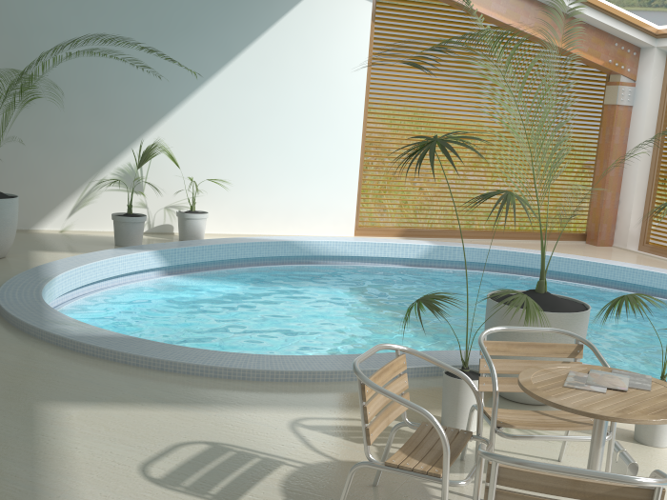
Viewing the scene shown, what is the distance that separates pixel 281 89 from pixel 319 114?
0.64m

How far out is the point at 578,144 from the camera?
59.9 ft

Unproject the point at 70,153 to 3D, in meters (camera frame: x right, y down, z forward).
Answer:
(-3.33, -1.21, 10.74)

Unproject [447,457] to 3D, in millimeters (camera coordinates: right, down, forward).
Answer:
(441, 805, 3243)

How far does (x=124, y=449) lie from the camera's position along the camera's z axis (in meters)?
4.23

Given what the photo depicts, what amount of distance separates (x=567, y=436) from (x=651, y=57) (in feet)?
33.8

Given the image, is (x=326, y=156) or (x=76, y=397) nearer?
(x=76, y=397)

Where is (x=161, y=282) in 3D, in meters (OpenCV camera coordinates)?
(-1.93, 0.37, 9.49)

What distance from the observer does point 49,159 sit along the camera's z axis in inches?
420

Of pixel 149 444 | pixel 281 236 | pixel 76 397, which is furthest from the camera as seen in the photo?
pixel 281 236

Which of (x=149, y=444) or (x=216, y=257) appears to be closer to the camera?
(x=149, y=444)

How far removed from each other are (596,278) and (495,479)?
9152 millimetres

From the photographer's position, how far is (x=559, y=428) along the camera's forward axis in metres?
3.97

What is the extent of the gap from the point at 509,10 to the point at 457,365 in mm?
7670

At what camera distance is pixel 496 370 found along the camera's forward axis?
13.9 feet

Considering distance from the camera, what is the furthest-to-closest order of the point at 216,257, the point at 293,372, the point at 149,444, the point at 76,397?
1. the point at 216,257
2. the point at 293,372
3. the point at 76,397
4. the point at 149,444

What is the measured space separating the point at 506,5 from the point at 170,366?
8561mm

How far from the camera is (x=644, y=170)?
1299 cm

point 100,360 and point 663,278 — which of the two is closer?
point 100,360

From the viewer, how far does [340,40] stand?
1168 centimetres

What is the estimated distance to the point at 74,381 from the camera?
17.0ft

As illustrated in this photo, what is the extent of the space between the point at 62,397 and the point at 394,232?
821cm

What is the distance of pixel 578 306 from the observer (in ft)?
17.8
